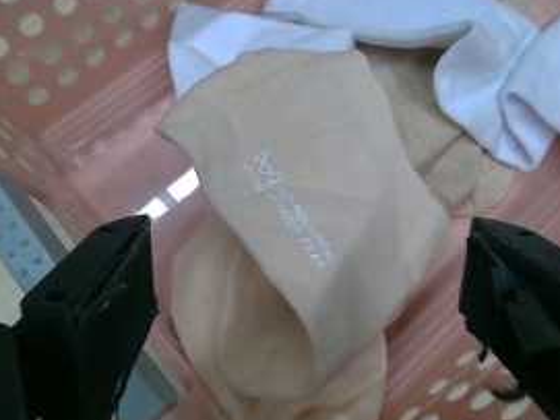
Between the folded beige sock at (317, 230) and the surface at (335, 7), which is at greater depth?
The surface at (335, 7) lies farther out.

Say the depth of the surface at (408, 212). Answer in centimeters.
15.3 cm.

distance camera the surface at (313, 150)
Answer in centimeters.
Roughly 14.7 cm from the viewpoint.

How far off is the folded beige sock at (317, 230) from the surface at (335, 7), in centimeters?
Roughly 12.8 cm.

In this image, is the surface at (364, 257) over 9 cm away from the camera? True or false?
true

